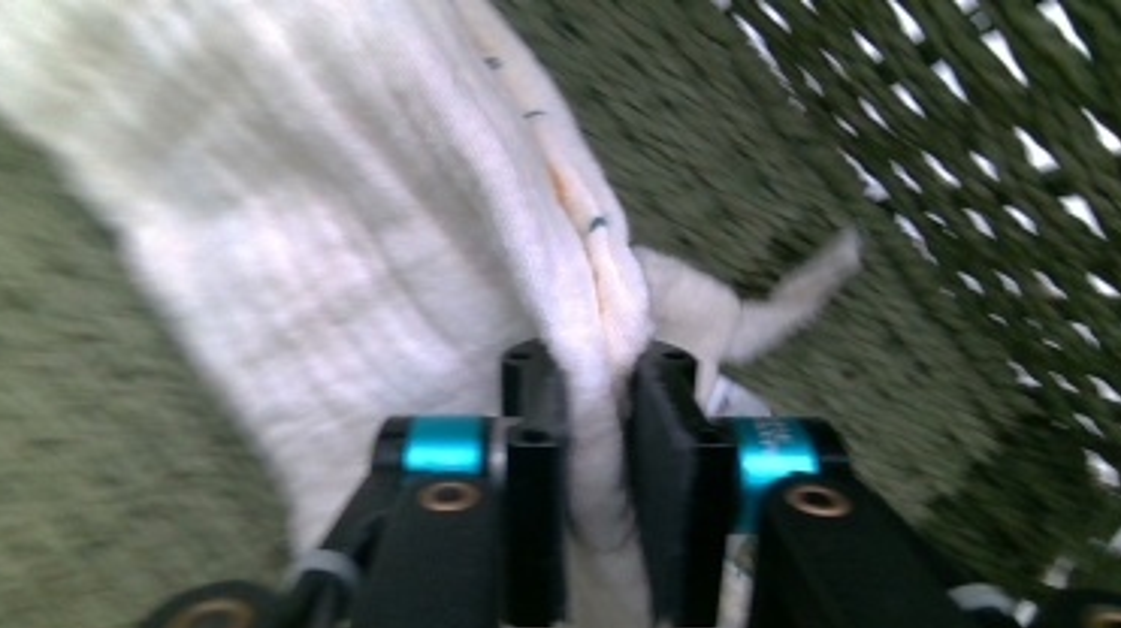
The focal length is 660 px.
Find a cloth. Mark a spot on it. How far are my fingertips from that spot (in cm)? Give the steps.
Where the fingertips would meet: pixel (585, 405), depth: about 11.4 cm
Cloth: pixel (321, 152), depth: about 10.3 cm
Forward = object depth - fingertip depth = 10.3 - 11.4 = -1.1 cm
Right of the fingertips: about -4.2 cm
Down from the fingertips: about -4.0 cm
Straight-line distance = sqrt(forward^2 + right^2 + down^2) = sqrt((-1.1)^2 + (-4.2)^2 + (-4.0)^2) = 5.9 cm
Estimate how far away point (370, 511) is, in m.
0.074
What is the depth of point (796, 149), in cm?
13.6
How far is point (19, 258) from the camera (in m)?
0.126
